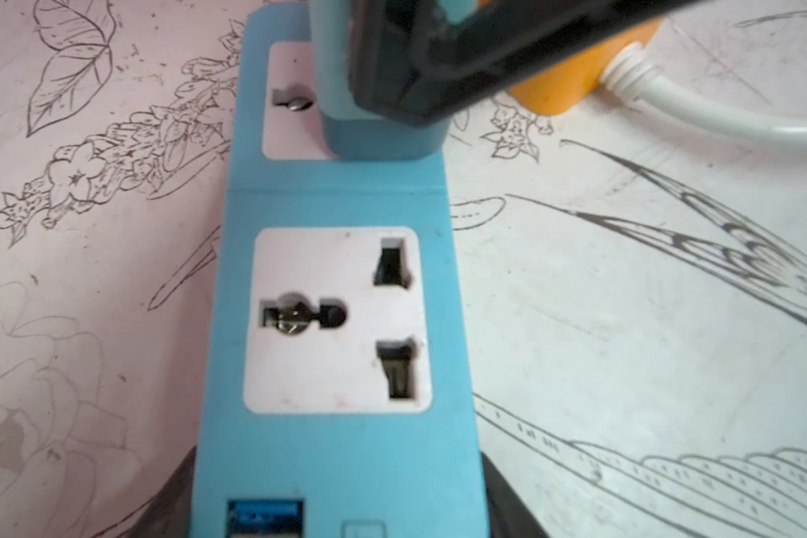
Question: Say how far the tool tip is from the blue power strip. [mm] Number only.
Answer: 27

